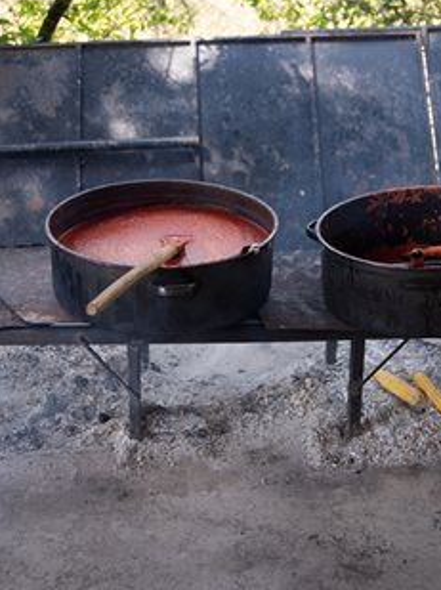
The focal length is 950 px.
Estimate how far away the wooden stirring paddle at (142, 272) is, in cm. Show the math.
Endpoints: (86, 314), (186, 239)
Actual size ≈ 44.9 cm
Apparent size = √((186 - 86)² + (314 - 239)²) = 125 px
Depth = focal length × actual size / apparent size = 950 × 44.9 / 125 = 341.2 cm
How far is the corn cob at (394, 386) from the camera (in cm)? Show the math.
Endpoints: (375, 374), (420, 404)
Actual size ≈ 27.0 cm
Apparent size = √((420 - 375)² + (404 - 374)²) = 54 px
Depth = focal length × actual size / apparent size = 950 × 27.0 / 54 = 475.0 cm
